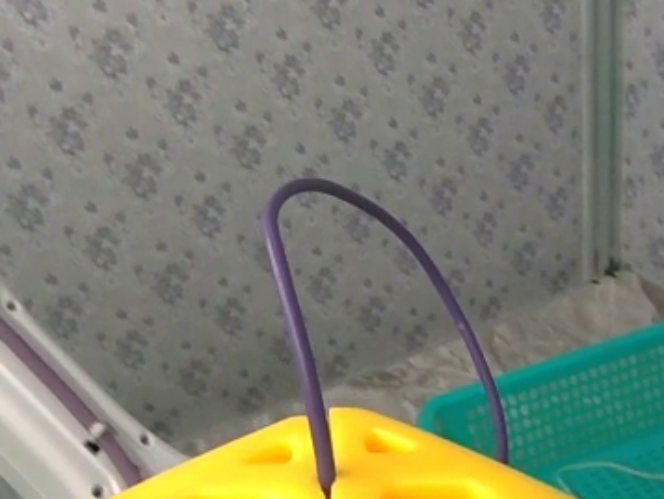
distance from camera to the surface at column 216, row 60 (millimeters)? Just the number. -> 725
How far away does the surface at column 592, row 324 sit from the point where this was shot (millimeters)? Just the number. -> 895
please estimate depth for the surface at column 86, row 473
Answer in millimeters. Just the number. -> 340
